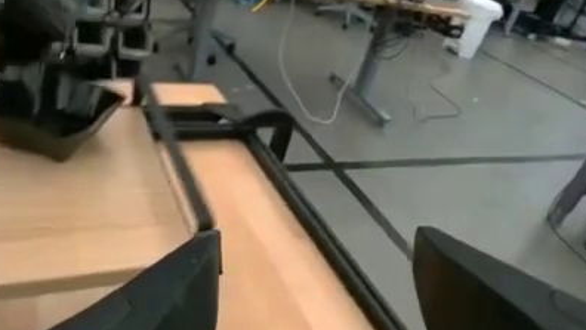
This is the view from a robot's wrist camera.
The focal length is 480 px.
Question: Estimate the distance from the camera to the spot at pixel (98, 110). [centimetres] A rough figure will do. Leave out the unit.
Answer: 34

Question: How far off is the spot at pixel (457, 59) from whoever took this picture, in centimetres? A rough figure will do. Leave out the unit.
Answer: 457

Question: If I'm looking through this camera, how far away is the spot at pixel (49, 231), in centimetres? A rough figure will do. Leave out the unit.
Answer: 27

